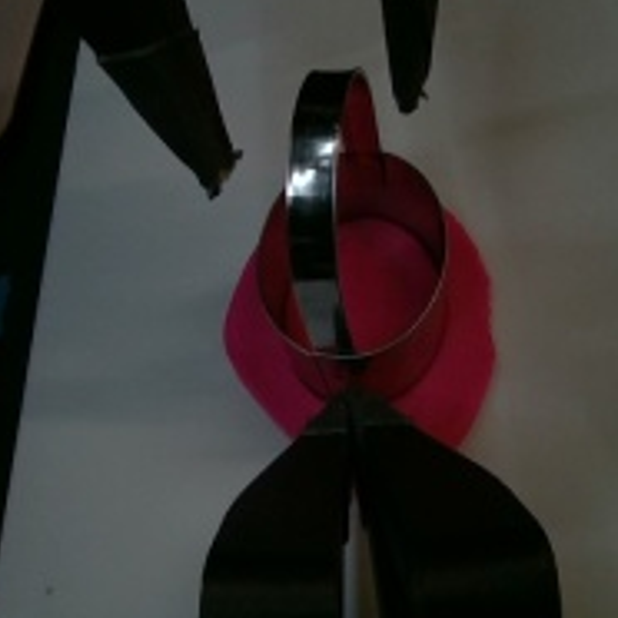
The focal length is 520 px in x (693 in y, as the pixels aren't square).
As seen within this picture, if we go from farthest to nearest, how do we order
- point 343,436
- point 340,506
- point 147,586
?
point 147,586 > point 343,436 > point 340,506

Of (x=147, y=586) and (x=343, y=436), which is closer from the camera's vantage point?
(x=343, y=436)

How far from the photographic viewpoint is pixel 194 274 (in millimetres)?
204

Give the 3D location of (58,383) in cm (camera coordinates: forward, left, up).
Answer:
(20.0, 9.5, -2.1)

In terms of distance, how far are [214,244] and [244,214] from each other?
0.015 metres

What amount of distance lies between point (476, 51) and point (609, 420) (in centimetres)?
12.3

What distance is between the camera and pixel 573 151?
0.601 ft

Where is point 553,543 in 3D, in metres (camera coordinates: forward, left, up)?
(0.138, -0.068, -0.049)

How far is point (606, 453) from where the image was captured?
144mm

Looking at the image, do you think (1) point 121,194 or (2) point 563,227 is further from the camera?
(1) point 121,194

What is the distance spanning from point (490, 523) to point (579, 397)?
9.3 centimetres

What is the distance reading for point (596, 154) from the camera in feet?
0.593

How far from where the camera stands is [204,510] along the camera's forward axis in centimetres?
16.7

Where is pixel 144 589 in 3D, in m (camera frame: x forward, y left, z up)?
(0.162, 0.052, -0.066)

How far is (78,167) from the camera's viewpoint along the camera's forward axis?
0.242 meters

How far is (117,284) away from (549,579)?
183mm

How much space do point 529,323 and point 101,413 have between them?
0.151 metres

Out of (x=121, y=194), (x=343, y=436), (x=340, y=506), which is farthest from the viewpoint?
(x=121, y=194)

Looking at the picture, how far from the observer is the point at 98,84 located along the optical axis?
0.855 feet

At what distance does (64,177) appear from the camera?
241mm

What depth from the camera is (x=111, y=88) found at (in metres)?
0.257

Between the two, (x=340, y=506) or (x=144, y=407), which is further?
(x=144, y=407)
